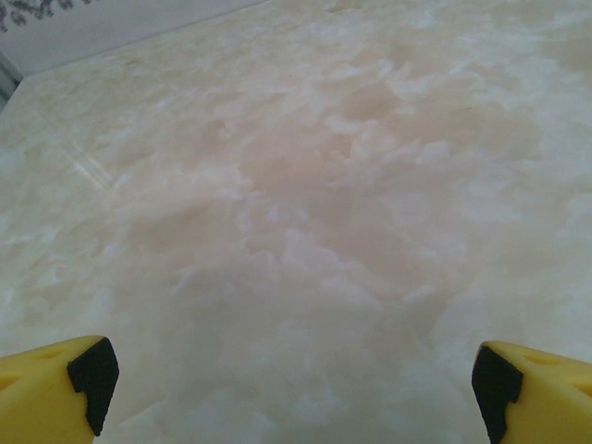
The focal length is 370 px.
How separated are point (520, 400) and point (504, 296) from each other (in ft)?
0.271

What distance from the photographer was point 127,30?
0.417 m

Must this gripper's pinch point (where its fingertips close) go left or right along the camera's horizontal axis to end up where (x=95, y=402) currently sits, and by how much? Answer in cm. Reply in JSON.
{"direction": "left", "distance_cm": 4.8}

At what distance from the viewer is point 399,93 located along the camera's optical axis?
0.236m

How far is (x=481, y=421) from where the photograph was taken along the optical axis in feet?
0.414

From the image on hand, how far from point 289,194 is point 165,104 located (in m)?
0.162

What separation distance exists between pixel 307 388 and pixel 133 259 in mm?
126

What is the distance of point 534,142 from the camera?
0.617 ft

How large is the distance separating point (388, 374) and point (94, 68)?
0.405 m

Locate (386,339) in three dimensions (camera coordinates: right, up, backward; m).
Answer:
(0.040, -0.048, -0.150)

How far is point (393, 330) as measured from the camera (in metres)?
0.151

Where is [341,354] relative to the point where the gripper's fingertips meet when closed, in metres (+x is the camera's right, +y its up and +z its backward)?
(0.021, -0.020, -0.057)

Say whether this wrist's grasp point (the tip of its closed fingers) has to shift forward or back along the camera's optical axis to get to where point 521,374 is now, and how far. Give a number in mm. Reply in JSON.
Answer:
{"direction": "back", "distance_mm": 18}

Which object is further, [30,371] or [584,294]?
[584,294]

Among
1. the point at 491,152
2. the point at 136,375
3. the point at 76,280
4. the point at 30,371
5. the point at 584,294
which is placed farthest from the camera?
the point at 76,280

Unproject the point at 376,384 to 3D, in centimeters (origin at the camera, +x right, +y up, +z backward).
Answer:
(3.4, -6.2, -14.2)

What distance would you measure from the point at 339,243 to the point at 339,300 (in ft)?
0.099

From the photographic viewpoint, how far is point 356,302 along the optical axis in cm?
16.3

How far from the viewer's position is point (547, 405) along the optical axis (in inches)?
2.70

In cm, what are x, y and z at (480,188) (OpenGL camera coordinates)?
(9.5, 1.8, -18.0)

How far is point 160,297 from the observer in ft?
0.625

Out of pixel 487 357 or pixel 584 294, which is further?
pixel 584 294

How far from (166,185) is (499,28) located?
0.253 m

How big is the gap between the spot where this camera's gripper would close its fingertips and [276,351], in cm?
6.9

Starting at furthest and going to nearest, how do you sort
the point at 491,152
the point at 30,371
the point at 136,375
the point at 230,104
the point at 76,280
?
the point at 230,104 > the point at 76,280 > the point at 491,152 > the point at 136,375 > the point at 30,371

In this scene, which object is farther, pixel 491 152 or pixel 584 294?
pixel 491 152

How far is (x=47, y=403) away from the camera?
0.233 feet
